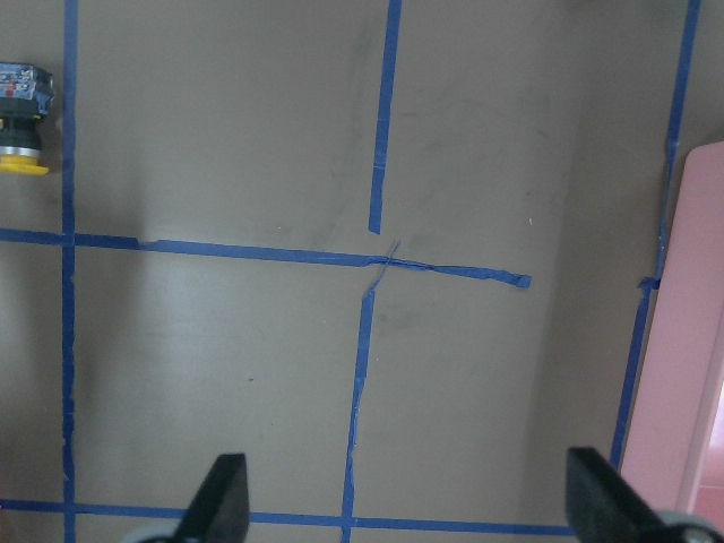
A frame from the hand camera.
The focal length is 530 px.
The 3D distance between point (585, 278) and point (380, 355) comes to 7.2 inches.
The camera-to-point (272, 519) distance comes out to 18.4 inches.
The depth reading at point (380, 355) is 17.5 inches.
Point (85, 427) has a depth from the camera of 17.5 inches.
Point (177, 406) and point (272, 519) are 5.2 inches apart.
